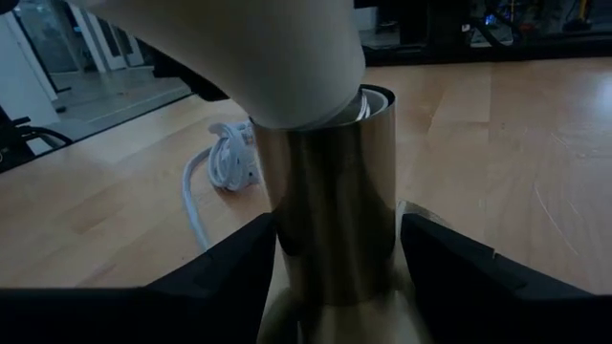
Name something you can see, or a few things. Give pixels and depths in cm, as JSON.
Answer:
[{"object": "shiny metal tube", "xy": [330, 210], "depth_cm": 8.6}]

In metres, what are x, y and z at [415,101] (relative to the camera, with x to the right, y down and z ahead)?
(0.111, -0.075, 0.320)

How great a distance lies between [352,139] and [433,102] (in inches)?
10.47

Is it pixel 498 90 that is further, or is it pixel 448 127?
pixel 498 90

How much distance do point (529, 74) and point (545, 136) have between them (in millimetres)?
180

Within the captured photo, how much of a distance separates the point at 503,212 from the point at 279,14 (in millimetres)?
147

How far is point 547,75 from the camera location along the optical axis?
13.12 inches

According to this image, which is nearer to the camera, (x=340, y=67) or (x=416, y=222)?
(x=340, y=67)

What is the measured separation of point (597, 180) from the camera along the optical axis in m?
0.164

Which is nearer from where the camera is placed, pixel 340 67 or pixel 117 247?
pixel 340 67

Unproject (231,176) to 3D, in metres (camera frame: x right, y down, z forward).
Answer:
(-0.050, 0.001, 0.205)

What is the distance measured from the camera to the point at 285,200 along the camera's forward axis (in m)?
0.089

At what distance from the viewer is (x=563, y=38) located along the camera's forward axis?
1.290 ft

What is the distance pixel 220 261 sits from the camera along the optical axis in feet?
0.230

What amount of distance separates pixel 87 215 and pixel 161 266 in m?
0.097

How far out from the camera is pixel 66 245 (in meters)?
0.181

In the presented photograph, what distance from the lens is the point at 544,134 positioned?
8.62 inches

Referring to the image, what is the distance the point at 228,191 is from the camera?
8.31 inches
